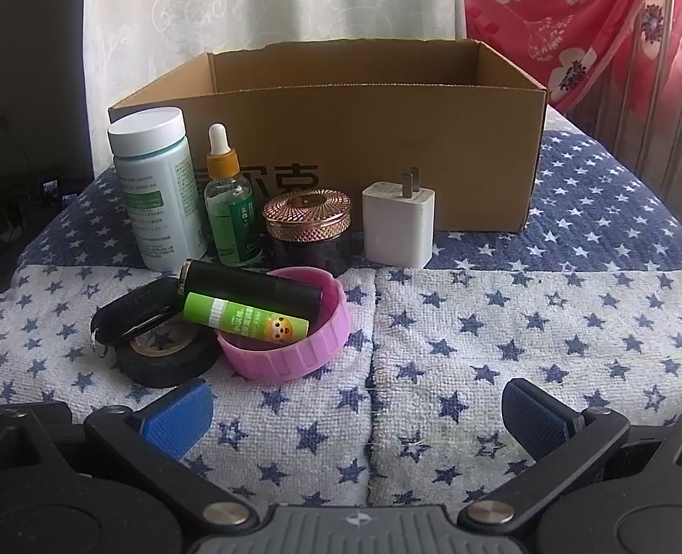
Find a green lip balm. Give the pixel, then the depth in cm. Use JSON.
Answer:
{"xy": [244, 322], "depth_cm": 22.1}

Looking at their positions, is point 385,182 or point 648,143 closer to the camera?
point 385,182

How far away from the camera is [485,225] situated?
0.317m

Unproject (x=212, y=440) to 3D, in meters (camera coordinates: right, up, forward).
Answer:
(-0.062, -0.078, 0.200)

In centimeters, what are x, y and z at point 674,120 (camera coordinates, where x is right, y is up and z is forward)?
(91.9, 43.4, 94.8)

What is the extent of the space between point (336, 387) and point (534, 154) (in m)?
0.199

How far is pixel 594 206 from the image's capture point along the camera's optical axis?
0.345 metres

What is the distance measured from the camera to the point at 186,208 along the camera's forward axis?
0.922ft

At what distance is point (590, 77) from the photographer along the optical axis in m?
1.098

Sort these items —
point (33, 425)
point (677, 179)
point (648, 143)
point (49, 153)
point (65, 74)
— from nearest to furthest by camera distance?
1. point (33, 425)
2. point (677, 179)
3. point (648, 143)
4. point (65, 74)
5. point (49, 153)

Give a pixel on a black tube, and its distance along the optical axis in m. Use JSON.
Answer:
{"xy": [253, 286], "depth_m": 0.233}

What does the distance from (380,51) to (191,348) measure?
0.359m

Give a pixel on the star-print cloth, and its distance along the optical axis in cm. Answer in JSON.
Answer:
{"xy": [575, 334], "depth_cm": 22.8}

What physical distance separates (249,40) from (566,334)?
998 millimetres

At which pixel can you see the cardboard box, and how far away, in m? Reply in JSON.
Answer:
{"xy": [362, 134], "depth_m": 0.279}

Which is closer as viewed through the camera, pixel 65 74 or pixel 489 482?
pixel 489 482

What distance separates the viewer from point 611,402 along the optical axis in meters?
0.192

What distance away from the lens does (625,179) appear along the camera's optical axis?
1.248ft

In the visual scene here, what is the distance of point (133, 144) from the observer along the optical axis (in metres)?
0.241

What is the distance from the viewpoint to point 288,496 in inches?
8.00

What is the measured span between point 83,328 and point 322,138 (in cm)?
19.9
